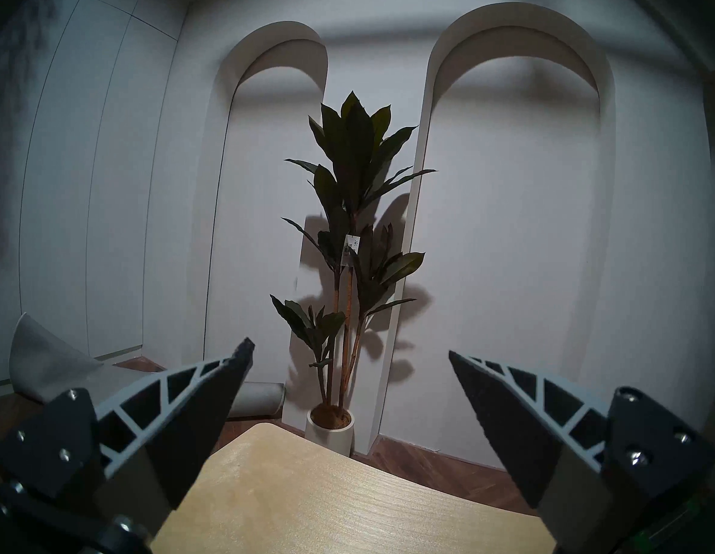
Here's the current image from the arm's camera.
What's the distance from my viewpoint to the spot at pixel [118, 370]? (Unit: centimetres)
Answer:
140.7 centimetres
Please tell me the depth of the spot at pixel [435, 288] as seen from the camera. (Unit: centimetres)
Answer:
141.4 centimetres
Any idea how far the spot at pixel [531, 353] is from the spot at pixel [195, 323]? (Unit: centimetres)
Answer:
196.2 centimetres
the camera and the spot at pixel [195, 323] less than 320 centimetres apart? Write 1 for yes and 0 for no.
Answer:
1
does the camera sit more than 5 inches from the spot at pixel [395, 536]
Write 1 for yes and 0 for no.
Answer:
1
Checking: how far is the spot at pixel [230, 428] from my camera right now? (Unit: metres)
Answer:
1.388 metres
